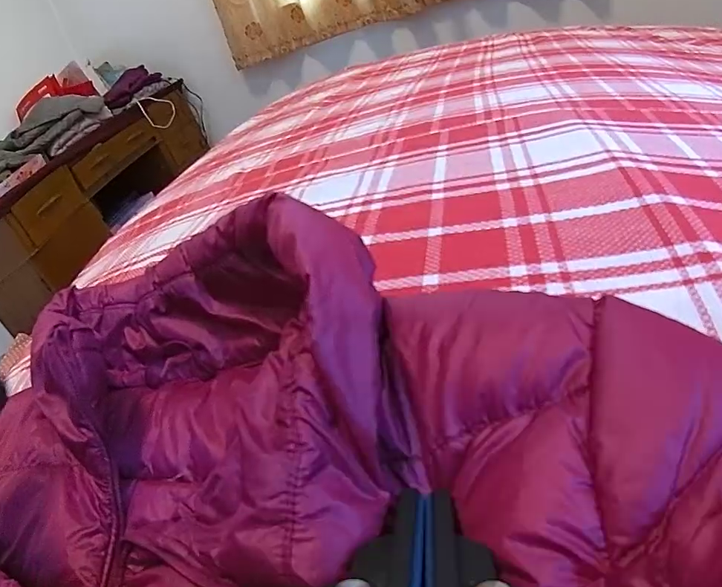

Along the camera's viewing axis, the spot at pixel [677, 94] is 0.309 m out.
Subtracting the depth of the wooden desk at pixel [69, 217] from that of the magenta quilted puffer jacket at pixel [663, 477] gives -1.224 m.
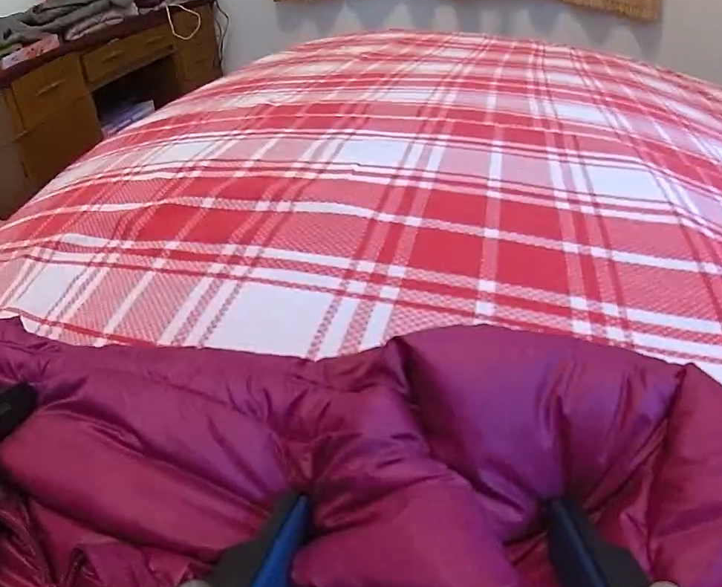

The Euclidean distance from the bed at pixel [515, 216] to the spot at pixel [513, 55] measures 0.568 m.
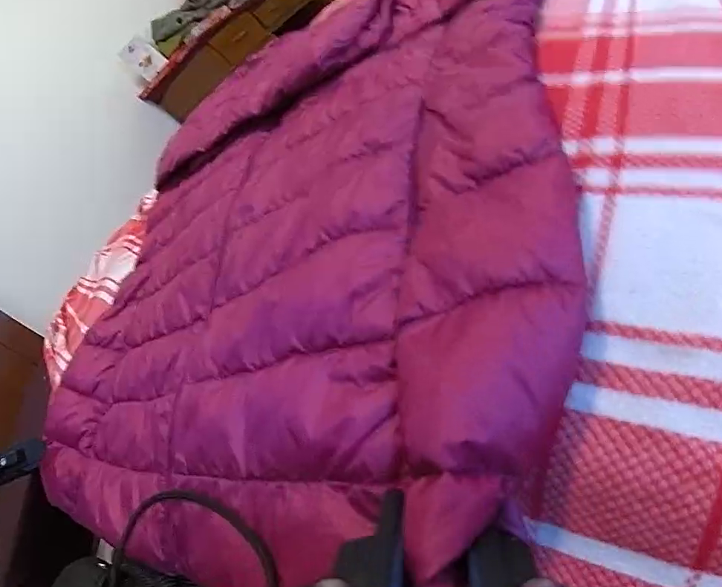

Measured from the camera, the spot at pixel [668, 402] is 0.081 m away.
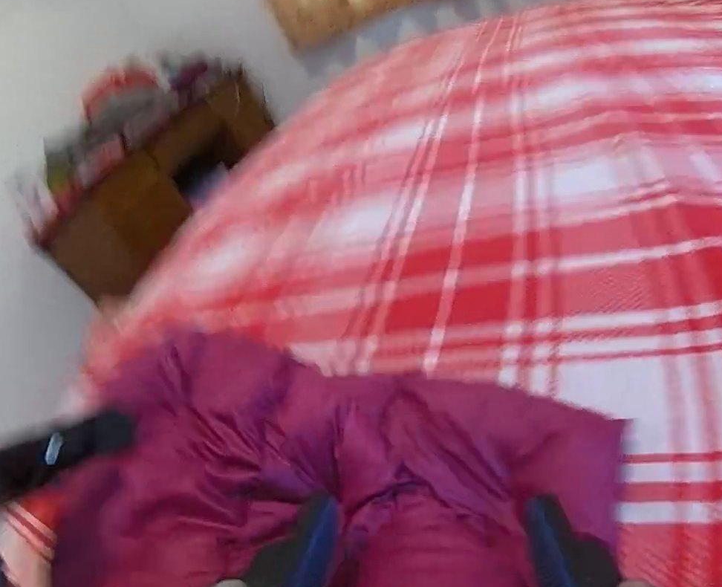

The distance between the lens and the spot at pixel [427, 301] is 0.245 m.
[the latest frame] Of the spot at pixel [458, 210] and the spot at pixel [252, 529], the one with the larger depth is the spot at pixel [458, 210].
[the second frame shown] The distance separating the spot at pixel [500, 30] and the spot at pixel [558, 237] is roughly 1.720 m.
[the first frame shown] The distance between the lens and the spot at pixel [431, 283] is 0.193 m.
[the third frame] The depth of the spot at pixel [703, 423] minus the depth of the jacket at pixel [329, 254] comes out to -0.101 m.
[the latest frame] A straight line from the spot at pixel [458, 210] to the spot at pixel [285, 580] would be 0.266 m long.
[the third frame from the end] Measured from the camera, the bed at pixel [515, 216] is 0.218 m away.
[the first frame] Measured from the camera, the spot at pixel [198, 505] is 0.122 m away.
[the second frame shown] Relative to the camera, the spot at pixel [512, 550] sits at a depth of 0.088 m.
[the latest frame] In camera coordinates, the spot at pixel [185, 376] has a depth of 0.232 m.
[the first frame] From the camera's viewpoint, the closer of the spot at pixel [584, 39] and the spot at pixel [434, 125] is the spot at pixel [434, 125].
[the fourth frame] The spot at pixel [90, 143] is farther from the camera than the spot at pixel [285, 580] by 1.456 m.
